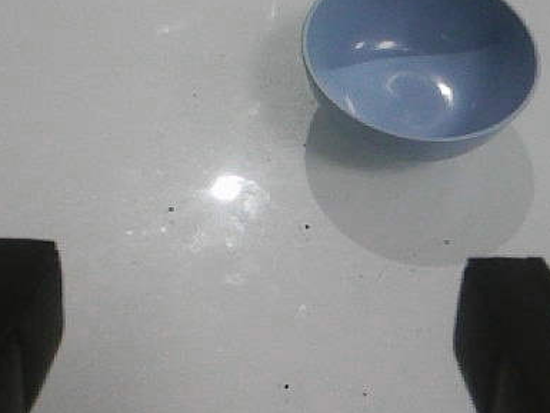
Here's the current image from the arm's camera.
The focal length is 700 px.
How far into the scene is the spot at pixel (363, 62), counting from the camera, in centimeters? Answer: 45 cm
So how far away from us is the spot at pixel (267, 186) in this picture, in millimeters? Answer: 412 mm
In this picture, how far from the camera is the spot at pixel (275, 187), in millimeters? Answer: 411 mm
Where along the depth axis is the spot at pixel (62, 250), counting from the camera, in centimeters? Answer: 39 cm
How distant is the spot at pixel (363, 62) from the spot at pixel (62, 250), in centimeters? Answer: 22 cm
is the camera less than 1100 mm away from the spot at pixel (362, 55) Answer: yep
